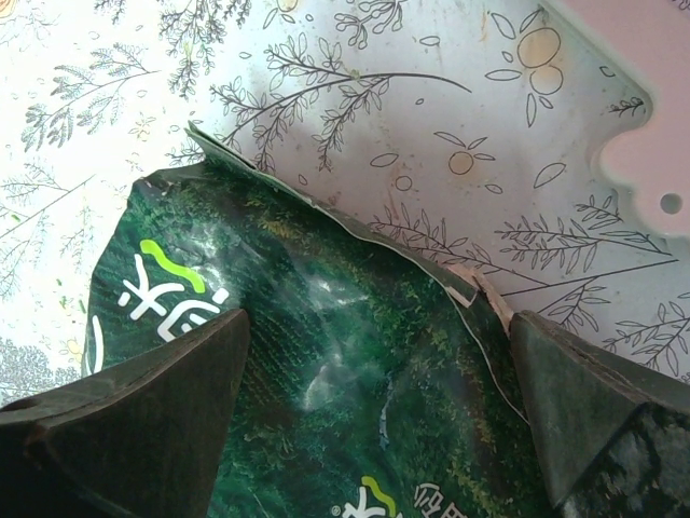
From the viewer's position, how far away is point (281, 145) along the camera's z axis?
0.626 feet

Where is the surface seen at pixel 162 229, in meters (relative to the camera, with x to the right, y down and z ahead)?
(-0.055, -0.009, 0.146)

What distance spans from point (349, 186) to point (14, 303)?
10.07 inches

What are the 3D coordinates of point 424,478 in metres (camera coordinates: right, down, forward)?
(0.022, 0.062, 0.128)

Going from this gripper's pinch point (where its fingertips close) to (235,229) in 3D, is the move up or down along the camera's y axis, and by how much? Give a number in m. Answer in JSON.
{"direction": "up", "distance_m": 0.029}

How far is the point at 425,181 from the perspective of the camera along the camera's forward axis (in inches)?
6.53

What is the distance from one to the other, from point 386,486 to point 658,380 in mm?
83

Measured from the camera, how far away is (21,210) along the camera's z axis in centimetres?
28.4

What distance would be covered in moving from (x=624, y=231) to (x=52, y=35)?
0.882 ft

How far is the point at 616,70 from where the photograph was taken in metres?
0.130

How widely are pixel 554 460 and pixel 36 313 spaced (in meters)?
0.312

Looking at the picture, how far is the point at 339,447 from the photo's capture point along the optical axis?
0.460 ft

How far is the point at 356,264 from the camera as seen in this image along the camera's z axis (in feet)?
0.437

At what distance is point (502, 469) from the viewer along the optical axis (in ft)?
0.389

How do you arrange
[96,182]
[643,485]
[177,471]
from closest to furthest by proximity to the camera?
[643,485] → [177,471] → [96,182]

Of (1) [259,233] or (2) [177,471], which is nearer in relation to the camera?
(2) [177,471]

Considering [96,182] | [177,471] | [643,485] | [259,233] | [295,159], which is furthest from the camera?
[96,182]

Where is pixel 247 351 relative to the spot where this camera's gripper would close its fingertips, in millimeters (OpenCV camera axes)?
(-42, 10, 3)

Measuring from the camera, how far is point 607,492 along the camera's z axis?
8.2 centimetres

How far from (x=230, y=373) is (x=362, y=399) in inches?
1.53

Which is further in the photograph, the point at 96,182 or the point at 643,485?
the point at 96,182

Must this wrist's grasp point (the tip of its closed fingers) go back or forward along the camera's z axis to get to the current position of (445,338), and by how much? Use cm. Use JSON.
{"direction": "back", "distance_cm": 1.9}

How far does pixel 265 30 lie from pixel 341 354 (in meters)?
0.128

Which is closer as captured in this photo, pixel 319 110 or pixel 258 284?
pixel 258 284

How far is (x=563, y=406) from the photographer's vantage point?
103 millimetres

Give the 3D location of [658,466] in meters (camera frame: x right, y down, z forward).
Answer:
(0.048, 0.032, 0.067)

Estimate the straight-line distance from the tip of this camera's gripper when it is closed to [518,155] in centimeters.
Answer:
7.1
